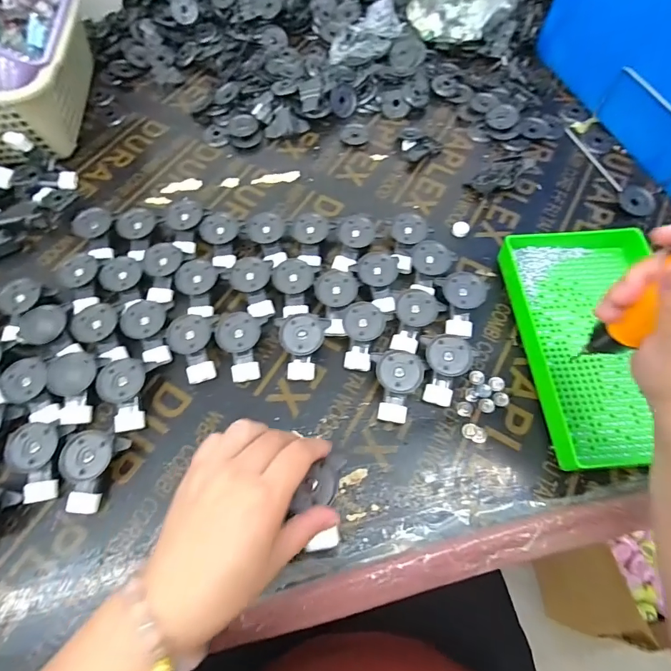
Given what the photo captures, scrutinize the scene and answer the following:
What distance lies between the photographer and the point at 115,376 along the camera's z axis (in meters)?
0.39

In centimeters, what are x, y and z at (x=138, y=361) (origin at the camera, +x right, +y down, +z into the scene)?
(-19.4, 2.6, 40.1)

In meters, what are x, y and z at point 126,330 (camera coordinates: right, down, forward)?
(-0.210, -0.005, 0.408)

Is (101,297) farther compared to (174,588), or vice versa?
(101,297)

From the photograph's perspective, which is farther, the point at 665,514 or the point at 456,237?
the point at 456,237

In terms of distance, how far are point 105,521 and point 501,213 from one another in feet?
1.76

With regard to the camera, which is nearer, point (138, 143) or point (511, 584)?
point (138, 143)

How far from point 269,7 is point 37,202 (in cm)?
47.2

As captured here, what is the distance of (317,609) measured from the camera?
0.32 meters

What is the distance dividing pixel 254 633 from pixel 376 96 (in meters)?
0.65

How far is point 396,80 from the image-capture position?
0.59 meters

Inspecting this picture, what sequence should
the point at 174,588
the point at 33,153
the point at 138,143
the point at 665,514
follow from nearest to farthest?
the point at 174,588, the point at 665,514, the point at 33,153, the point at 138,143

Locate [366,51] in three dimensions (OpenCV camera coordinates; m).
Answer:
(0.048, -0.428, 0.614)

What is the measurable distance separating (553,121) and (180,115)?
537 mm

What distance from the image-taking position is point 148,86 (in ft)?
2.06

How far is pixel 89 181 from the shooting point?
21.03 inches

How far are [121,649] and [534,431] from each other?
0.35 metres

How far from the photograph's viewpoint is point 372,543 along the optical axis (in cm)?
34.8

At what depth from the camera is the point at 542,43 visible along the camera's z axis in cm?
61.3

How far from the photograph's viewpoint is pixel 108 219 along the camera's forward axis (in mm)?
482

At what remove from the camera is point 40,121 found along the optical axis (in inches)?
19.51

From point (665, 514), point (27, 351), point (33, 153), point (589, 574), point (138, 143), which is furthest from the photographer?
point (589, 574)

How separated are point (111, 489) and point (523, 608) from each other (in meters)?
1.04
